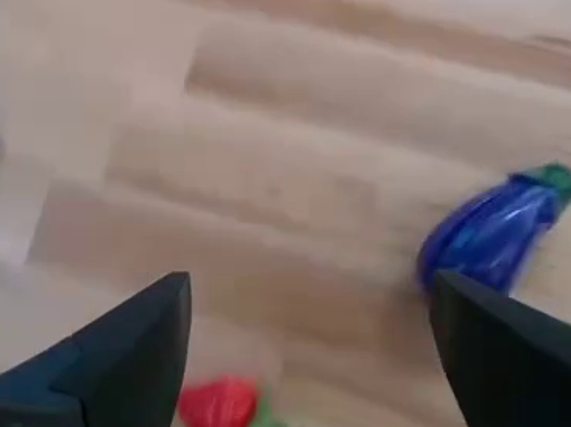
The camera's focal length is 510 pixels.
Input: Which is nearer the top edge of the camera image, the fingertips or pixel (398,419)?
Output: the fingertips
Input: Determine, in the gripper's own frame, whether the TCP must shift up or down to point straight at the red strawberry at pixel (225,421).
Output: down
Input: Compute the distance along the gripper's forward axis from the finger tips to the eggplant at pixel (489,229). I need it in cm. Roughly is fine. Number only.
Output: 7
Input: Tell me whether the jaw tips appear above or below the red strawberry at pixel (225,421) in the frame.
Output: above
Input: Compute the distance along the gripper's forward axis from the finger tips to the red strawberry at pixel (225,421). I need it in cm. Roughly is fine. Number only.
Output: 4
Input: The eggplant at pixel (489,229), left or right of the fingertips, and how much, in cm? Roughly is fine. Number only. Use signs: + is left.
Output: -7
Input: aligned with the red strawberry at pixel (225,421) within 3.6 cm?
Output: nope
